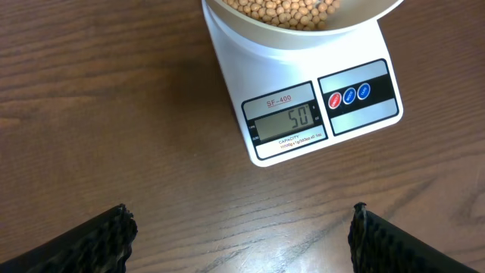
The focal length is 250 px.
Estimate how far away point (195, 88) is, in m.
0.238
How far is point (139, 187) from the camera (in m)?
0.230
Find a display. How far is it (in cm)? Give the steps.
Location: (292, 120)
Endpoints: (257, 130), (311, 114)
Apparent size = √((311 − 257)² + (130 − 114)²) = 56 px
Actual size ≈ 5.1 cm
Distance = focal length × actual size / apparent size = 250 × 5.1 / 56 = 22.8 cm
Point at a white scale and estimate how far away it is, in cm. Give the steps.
Location: (315, 97)
Endpoints: (227, 85), (382, 35)
Apparent size = √((382 − 227)² + (85 − 35)²) = 163 px
Actual size ≈ 15.1 cm
Distance = focal length × actual size / apparent size = 250 × 15.1 / 163 = 23.2 cm
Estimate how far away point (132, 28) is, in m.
0.240
